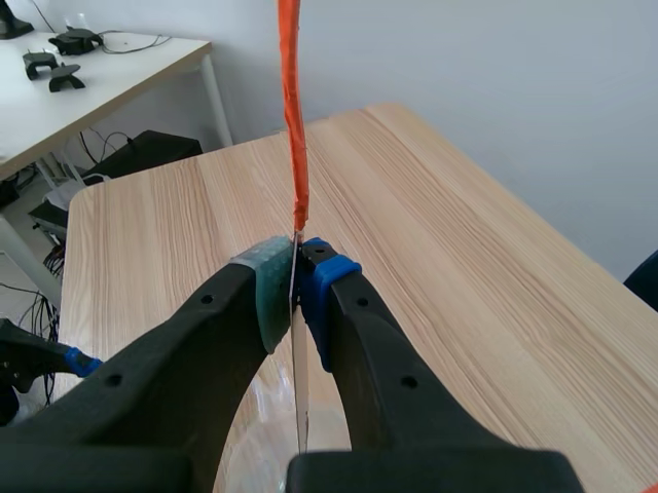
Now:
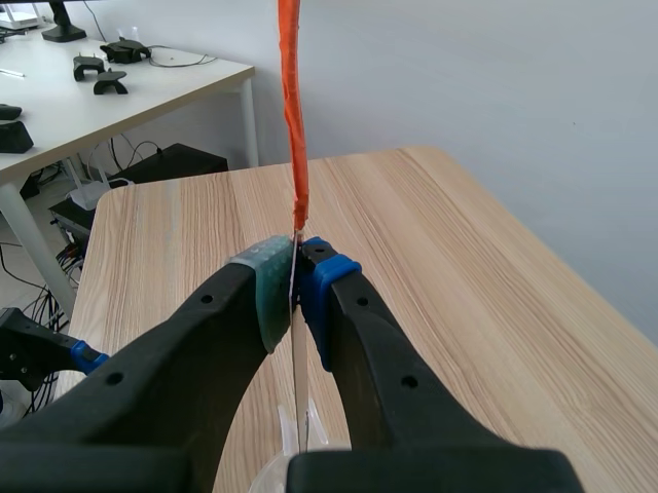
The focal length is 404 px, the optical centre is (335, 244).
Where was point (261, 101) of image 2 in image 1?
[224, 76]
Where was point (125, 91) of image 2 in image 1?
[82, 85]
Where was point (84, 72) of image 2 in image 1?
[37, 69]
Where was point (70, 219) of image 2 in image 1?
[51, 221]
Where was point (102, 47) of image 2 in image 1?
[51, 40]
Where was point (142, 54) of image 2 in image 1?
[94, 43]
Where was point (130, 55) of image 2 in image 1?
[81, 45]
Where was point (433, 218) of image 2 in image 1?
[399, 178]
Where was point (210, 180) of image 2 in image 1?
[178, 167]
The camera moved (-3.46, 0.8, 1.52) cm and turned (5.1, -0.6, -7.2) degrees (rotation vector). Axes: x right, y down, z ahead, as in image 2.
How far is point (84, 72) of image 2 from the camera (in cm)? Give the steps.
Match in image 1: (37, 69)
Lens distortion: small
Without the rotation = (37, 69) rotated by (-5.1, 0.6, 7.2) degrees = (75, 78)
Parallax in x = 75 − 84 = -9 px, too small to triangulate
Depth by eye ≈ 100.7 cm
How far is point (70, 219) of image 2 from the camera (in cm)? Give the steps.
Match in image 1: (51, 221)
Lens distortion: small
Without the rotation = (51, 221) rotated by (-5.1, 0.6, 7.2) degrees = (61, 222)
Parallax in x = 61 − 70 = -9 px, too small to triangulate
Depth by eye ≈ 99.1 cm
